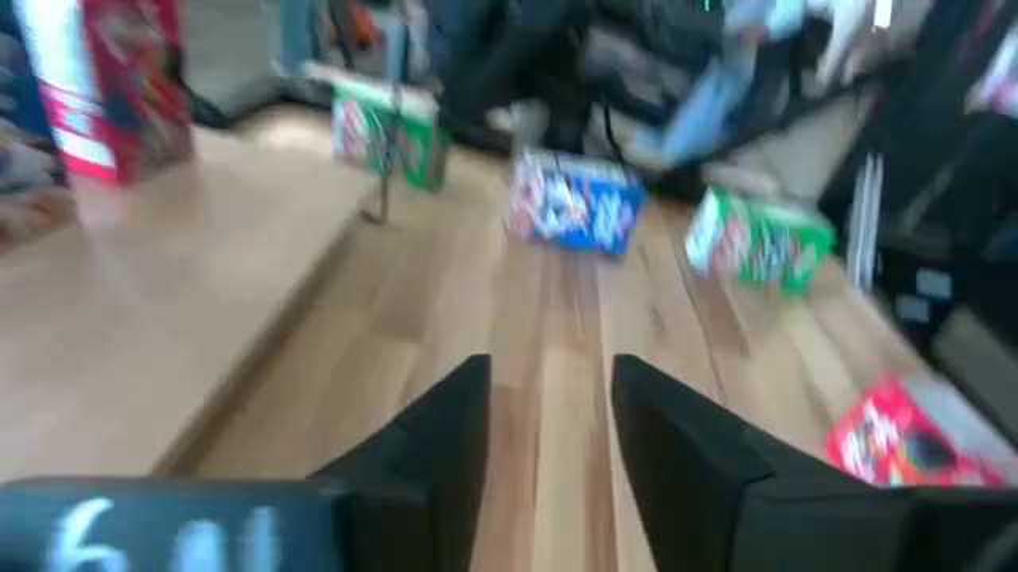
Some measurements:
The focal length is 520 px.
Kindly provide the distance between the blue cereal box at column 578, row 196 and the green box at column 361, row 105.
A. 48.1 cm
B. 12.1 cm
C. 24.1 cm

C

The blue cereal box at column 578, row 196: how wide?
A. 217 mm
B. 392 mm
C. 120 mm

C

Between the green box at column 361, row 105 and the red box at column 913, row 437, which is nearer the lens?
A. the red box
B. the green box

A

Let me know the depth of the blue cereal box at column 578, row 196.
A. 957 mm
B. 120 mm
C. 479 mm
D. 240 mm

C

